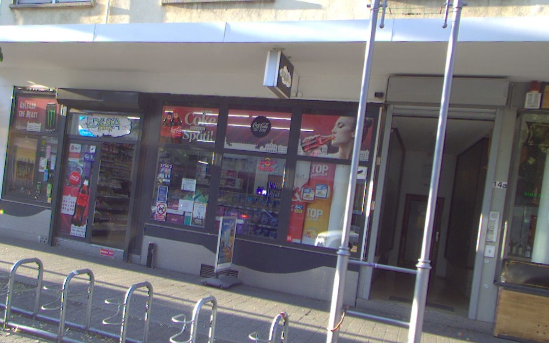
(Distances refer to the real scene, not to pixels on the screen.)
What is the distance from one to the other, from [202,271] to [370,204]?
10.6 ft

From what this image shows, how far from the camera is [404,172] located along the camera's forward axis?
13.8 metres

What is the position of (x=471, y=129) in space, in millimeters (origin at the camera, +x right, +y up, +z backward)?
(3554, 715, -9787)

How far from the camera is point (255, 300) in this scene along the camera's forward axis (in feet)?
25.8

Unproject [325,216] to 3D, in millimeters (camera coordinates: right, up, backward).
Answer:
(858, -750, -8757)

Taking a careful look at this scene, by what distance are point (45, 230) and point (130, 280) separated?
3577 millimetres

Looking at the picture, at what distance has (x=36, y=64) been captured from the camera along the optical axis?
1022cm

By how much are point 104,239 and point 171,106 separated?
3.84 m

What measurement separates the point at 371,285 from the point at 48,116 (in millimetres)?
7385

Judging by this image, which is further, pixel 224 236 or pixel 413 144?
pixel 413 144

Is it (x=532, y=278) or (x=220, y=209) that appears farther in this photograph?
(x=220, y=209)

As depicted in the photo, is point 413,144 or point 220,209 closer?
point 220,209

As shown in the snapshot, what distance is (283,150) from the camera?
8942 millimetres

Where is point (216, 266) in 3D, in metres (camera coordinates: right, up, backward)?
(-1.09, -1.69, -9.13)

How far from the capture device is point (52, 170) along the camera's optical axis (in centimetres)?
1033

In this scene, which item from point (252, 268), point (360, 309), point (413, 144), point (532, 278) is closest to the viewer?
point (532, 278)

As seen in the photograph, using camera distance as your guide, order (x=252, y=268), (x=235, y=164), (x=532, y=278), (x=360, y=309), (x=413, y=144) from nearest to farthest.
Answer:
(x=532, y=278), (x=360, y=309), (x=252, y=268), (x=413, y=144), (x=235, y=164)

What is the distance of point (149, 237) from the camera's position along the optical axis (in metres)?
9.52

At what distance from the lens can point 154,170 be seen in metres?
9.66

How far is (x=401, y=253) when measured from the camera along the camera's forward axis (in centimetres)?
1389

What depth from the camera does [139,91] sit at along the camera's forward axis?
32.5 ft

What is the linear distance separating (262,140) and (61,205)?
4.63 m

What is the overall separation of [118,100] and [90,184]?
188cm
